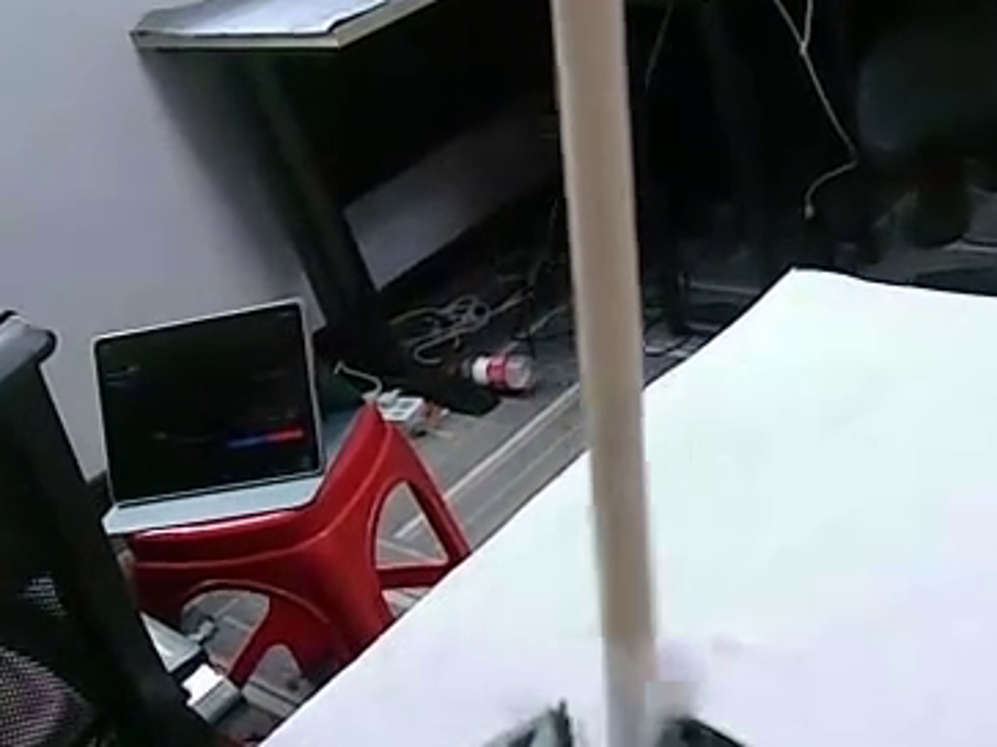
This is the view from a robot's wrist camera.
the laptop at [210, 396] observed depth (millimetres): 1352
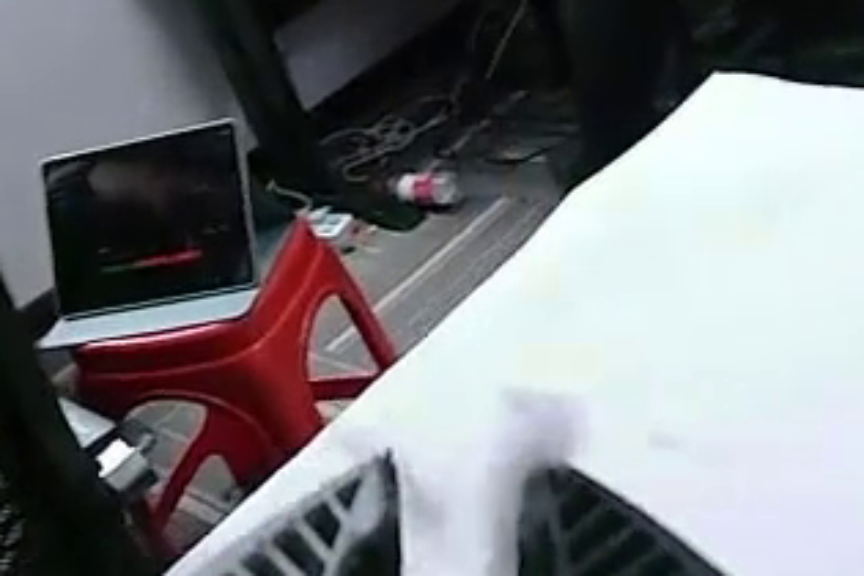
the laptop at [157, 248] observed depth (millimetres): 1392
